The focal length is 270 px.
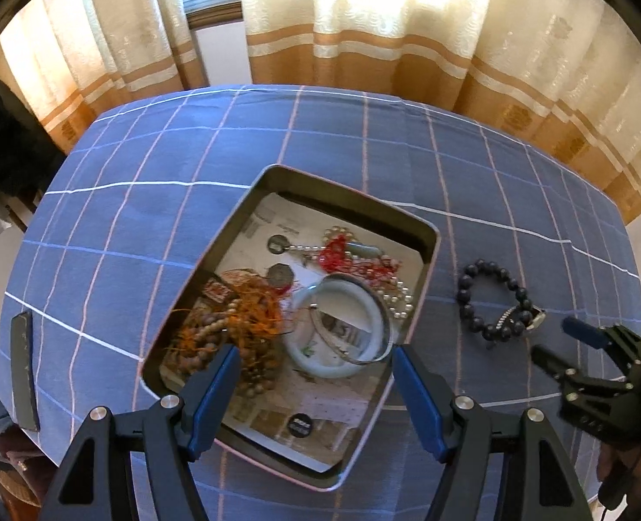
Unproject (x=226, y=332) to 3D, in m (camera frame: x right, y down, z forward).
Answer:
(-0.059, 0.045, 0.155)

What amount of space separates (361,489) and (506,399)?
14.7 centimetres

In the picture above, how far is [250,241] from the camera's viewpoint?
0.736 feet

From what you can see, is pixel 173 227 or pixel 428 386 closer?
pixel 428 386

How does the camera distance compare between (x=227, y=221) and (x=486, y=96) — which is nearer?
(x=227, y=221)

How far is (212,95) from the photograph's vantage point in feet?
1.058

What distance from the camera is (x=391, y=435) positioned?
0.539ft

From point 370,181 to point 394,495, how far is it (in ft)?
0.941

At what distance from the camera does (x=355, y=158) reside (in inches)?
10.76

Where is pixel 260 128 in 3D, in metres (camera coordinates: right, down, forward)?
(-0.071, -0.160, 0.290)

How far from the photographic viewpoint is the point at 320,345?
19.4 cm

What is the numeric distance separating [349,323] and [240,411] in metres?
0.108

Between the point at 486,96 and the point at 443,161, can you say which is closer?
the point at 443,161

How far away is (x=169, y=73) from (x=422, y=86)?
679 mm

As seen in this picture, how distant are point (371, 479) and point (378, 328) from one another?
121mm

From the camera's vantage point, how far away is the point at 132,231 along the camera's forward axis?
230mm

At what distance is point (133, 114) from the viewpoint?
32.8 centimetres

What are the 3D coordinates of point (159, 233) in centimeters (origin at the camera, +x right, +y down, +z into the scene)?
(-15.8, -2.9, 22.9)

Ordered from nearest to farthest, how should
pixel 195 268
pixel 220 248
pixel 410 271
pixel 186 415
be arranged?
pixel 186 415 < pixel 195 268 < pixel 220 248 < pixel 410 271

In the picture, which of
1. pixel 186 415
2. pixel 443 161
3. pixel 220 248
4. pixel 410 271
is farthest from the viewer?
pixel 443 161

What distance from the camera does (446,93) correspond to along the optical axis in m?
0.553

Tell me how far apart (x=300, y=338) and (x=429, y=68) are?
739mm

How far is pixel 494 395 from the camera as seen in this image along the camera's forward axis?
6.86 inches
